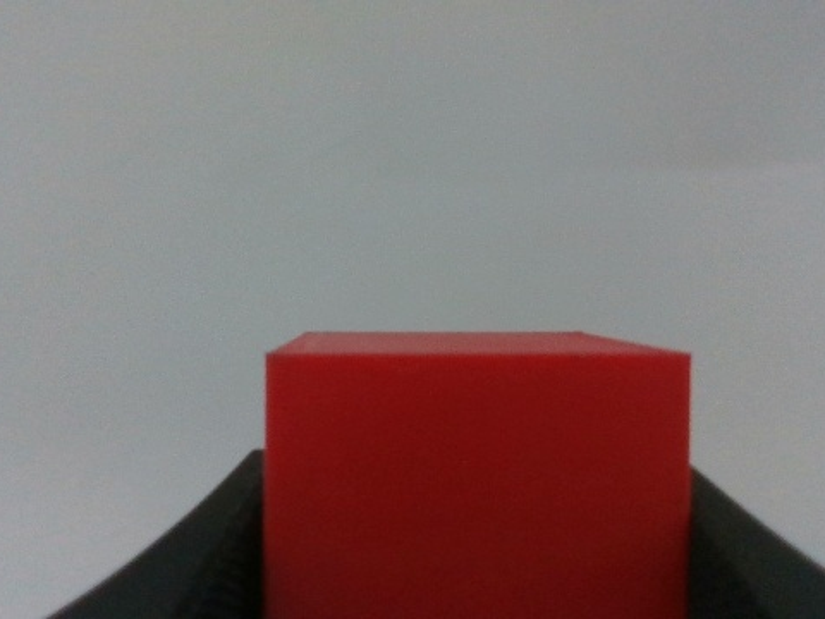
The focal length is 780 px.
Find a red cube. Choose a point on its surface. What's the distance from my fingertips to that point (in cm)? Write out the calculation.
Where the fingertips would meet: pixel (460, 515), depth: about 11.9 cm
Red cube: pixel (478, 465), depth: about 9.5 cm
Ahead = object depth - fingertip depth = 9.5 - 11.9 = -2.4 cm
Right of the fingertips: about 0.1 cm
Down from the fingertips: about -1.2 cm
Straight-line distance = sqrt(ahead^2 + right^2 + down^2) = sqrt((-2.4)^2 + 0.1^2 + (-1.2)^2) = 2.7 cm
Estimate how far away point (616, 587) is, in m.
0.096
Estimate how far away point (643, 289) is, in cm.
24.5
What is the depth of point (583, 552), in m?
0.096
